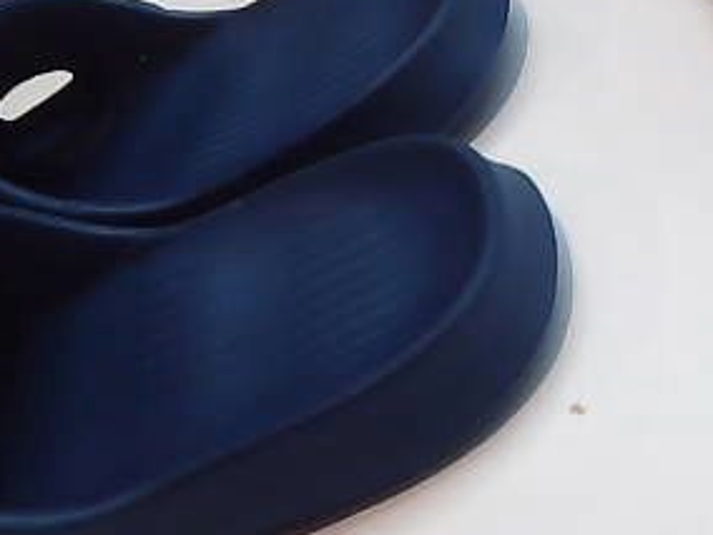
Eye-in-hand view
In camera coordinates, the surface at (676, 410) has a depth of 21 cm.
In camera coordinates, the surface at (176, 46) has a depth of 36 cm.
In camera coordinates, the surface at (262, 66) has a depth of 33 cm.
In camera coordinates, the surface at (478, 438) has a depth of 24 cm.
In camera coordinates, the surface at (84, 513) has a depth of 24 cm.
